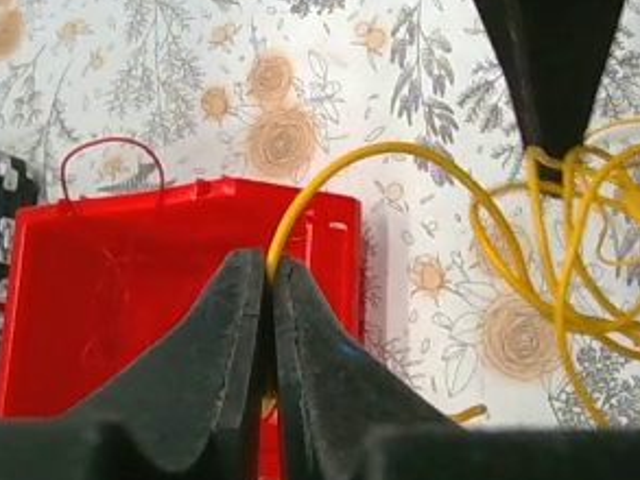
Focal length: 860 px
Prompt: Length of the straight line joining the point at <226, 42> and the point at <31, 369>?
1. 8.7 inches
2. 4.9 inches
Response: 1

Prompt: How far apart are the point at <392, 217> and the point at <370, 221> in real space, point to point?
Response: 0.5 inches

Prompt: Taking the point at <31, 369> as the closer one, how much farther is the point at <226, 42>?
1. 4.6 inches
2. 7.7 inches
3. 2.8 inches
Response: 3

